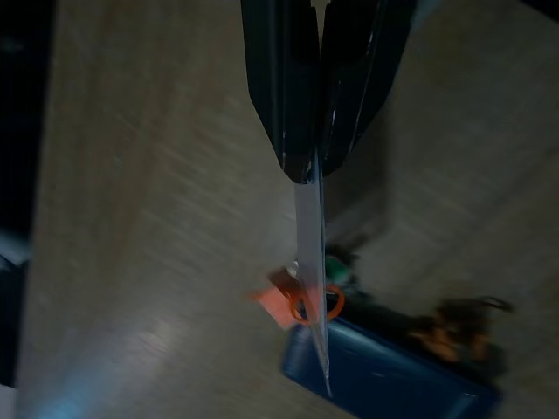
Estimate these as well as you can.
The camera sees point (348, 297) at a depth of 20.5 centimeters.
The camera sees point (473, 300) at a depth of 18.0 centimeters.
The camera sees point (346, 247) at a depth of 19.0 centimeters.
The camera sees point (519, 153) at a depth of 14.4 centimeters.
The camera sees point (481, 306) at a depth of 18.0 centimeters.
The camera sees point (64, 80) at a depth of 19.7 centimeters.
